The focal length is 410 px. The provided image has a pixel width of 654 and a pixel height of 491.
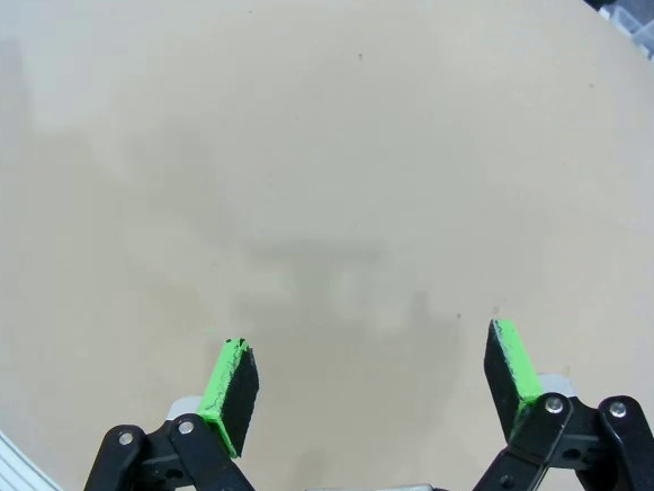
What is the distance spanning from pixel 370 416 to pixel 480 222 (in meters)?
0.145

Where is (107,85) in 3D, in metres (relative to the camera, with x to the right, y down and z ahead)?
(-0.159, -0.116, 0.251)

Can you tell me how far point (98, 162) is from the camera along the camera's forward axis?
242 mm

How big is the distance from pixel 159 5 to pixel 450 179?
0.260m

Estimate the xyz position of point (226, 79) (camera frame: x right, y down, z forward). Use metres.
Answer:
(-0.069, -0.114, 0.260)

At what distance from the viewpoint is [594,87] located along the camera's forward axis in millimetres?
296

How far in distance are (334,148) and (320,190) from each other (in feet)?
0.101

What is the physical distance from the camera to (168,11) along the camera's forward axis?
0.264 m

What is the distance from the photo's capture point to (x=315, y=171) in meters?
0.256

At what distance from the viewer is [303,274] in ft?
0.805

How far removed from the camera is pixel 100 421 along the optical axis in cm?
21.7

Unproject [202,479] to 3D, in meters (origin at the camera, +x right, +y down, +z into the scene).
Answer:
(-0.028, 0.051, 0.077)

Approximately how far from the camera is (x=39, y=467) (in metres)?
0.205

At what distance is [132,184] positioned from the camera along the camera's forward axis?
0.243 meters

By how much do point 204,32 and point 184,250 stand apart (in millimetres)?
162

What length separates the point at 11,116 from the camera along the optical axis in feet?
0.789

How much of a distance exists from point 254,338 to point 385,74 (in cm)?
19.9

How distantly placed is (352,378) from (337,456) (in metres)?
0.051
